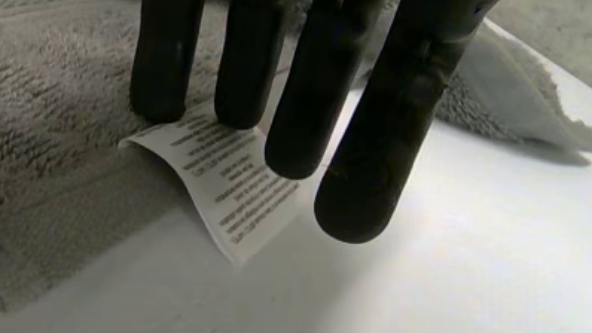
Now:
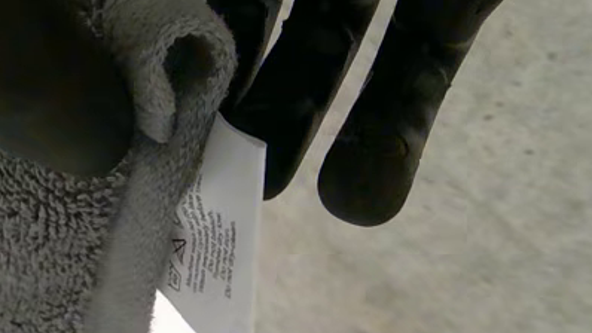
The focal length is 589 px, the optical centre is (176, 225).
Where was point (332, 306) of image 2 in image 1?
out of view
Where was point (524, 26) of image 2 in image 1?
out of view
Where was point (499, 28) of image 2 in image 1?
out of view
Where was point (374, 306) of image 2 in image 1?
out of view
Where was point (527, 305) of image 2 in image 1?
out of view
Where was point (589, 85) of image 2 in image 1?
out of view
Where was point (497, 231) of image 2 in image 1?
out of view
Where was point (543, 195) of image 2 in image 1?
out of view
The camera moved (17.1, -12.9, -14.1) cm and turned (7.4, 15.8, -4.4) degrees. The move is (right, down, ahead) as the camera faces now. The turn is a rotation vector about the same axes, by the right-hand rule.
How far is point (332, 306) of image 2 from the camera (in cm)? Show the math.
In image 1: out of view, so can't triangulate
Depth by eye ≈ 69.0 cm
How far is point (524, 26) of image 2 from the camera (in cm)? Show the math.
In image 1: out of view, so can't triangulate
Depth by eye ≈ 56.8 cm
